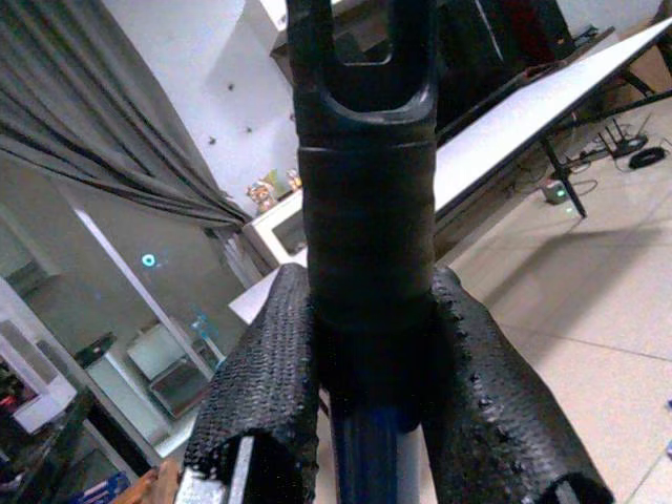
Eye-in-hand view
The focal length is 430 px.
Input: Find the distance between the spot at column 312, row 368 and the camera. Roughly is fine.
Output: 65mm.
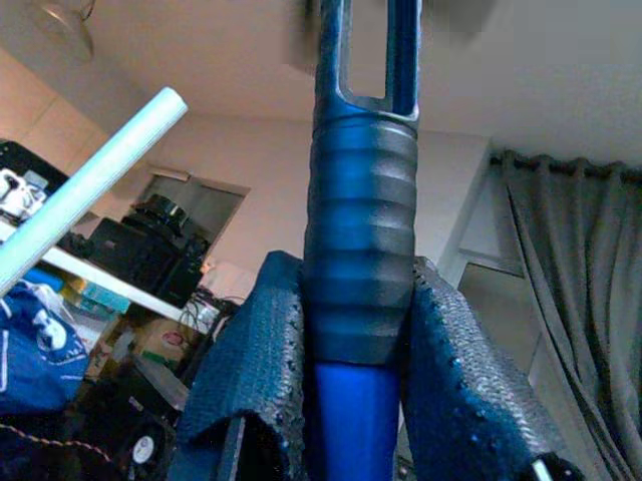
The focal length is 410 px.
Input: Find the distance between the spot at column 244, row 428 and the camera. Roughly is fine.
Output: 56mm.
